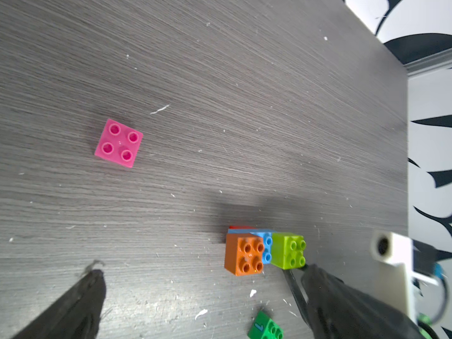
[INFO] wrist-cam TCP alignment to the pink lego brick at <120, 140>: Left 2.8 inches / up 0.8 inches.
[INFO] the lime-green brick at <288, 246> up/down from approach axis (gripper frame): Down 3.7 inches.
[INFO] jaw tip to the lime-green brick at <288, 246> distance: 6.7 inches.
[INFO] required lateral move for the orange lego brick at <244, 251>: Right.
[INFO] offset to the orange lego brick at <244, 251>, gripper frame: Right 1.6 inches / down 2.9 inches / forward 3.2 inches.
